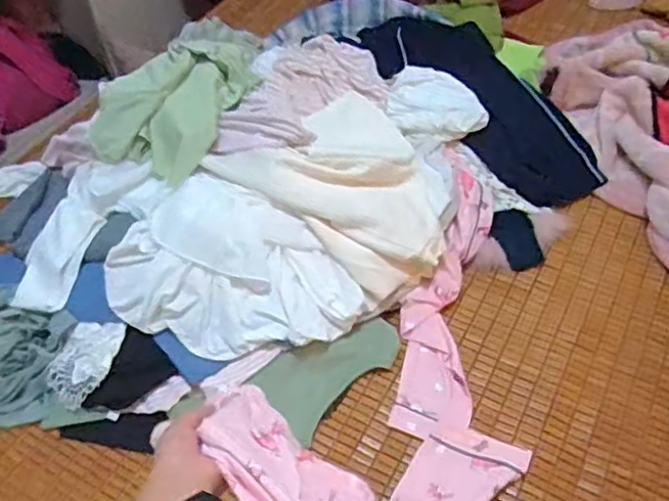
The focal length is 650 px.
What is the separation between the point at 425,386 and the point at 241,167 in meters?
0.465

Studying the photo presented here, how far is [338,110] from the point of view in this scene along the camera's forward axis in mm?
1165

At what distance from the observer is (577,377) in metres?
1.016

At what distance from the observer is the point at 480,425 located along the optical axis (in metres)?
0.959

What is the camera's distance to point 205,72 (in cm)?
118.4

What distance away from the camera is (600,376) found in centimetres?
101.6

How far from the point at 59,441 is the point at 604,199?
41.52 inches

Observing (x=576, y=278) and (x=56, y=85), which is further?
(x=56, y=85)

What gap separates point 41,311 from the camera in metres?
1.054

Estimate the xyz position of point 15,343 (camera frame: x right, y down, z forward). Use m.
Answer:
(-0.501, 0.145, 1.025)

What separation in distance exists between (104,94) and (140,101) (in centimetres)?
7.5

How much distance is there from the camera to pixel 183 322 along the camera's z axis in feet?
3.387

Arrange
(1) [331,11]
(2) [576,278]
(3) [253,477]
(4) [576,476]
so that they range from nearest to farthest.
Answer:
(3) [253,477] → (4) [576,476] → (2) [576,278] → (1) [331,11]

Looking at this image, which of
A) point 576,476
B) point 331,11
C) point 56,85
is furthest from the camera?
point 56,85

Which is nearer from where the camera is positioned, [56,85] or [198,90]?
[198,90]

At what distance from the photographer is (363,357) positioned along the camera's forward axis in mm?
1032

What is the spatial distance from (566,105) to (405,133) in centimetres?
44.1

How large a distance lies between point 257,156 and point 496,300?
0.474m

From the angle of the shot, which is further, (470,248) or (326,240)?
(470,248)

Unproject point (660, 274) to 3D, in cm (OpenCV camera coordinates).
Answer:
(56.8, 4.2, 113.7)

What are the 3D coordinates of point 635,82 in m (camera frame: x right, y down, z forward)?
(0.640, -0.358, 1.386)

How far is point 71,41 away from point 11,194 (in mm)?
1214

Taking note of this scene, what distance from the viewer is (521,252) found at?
1.167 m
